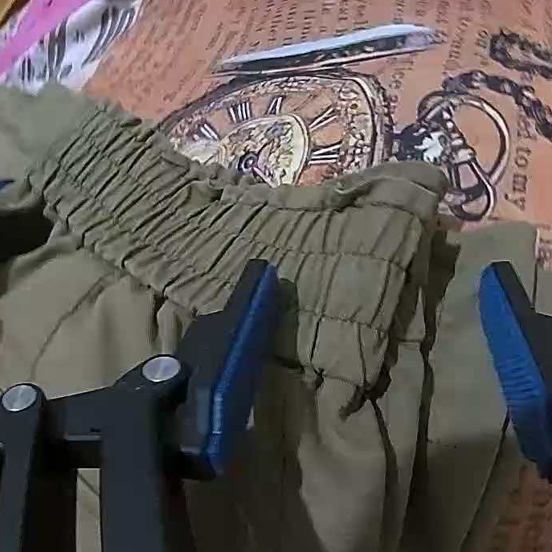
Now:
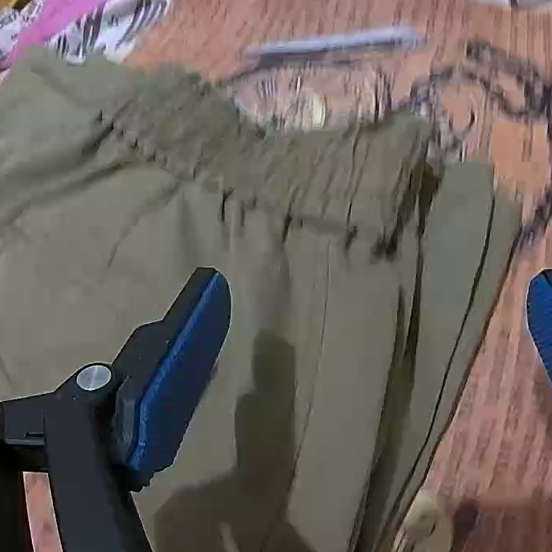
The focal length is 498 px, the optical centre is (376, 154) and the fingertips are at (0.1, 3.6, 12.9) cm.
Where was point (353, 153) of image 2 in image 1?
[324, 238]
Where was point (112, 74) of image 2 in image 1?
[65, 107]
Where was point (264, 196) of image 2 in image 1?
[207, 293]
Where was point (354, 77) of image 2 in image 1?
[346, 93]
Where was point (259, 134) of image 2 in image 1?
[214, 199]
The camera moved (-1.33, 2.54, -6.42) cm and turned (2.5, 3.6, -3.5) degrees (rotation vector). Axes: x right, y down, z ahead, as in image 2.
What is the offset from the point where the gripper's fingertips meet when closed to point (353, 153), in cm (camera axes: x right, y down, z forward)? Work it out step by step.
Match in image 1: (324, 238)
Lens distortion: small
With the camera's turn undone = (324, 238) rotated by (-2.5, -3.6, 3.5) degrees = (286, 257)
Parallax in y = 257 - 153 = 104 px
Pixels from centre = 257 - 154 = 103 px
Depth = (focal length × move down - pixels from centre × move ahead) / parallax = (498 × 2.54 - 103 × (-6.42)) / 104 = (1264.92 - (-661.26)) / 104 = 1926.18 / 104 = 18.5 cm
Right of the camera = (x - centre x) × depth / focal length = (353 - 376) × 18.5 / 498 = -0.9 cm
Down from the camera = (y - centre y) × depth / focal length = (153 - 154) × 18.5 / 498 = 0.0 cm
Offset = (right, down, depth) - fingertips = (-0.9, 0.0, 18.5) - (0.1, 3.6, 12.9) = (-1.0, -3.6, 5.6) cm
Between the fingers? no
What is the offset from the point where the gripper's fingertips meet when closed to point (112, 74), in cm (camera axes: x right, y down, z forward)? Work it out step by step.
Match in image 1: (65, 107)
Lens distortion: too large to triangulate
Depth ≈ 28.5 cm
Right of the camera ≈ -16.9 cm
Down from the camera ≈ -5.1 cm
Offset = (right, down, depth) - fingertips = (-16.9, -5.1, 28.5) - (0.1, 3.6, 12.9) = (-17.0, -8.7, 15.6) cm
Between the fingers? no
